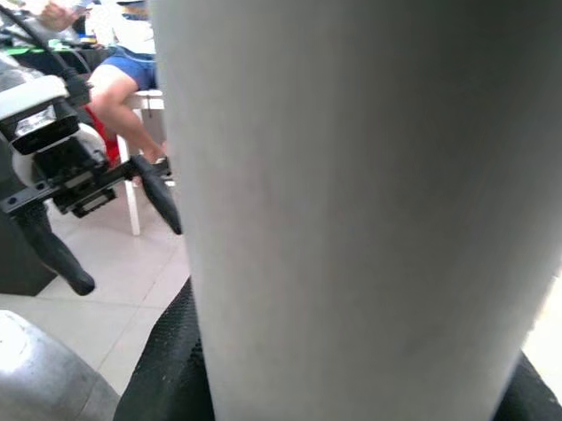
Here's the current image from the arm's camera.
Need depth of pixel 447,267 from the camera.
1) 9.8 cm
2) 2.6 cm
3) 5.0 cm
3
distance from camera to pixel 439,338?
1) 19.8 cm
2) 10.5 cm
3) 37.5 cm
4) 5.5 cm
4
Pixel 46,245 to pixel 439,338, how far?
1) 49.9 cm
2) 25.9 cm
2
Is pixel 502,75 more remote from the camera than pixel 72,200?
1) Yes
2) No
2
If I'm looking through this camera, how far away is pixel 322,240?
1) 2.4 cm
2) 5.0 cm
2
